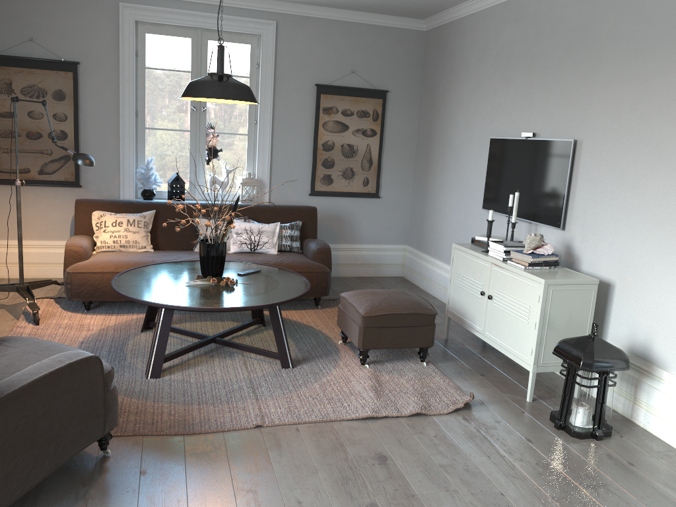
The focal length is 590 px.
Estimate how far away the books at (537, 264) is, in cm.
376.6
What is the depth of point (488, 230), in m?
4.098
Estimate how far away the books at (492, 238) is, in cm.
439.0
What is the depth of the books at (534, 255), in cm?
375.0
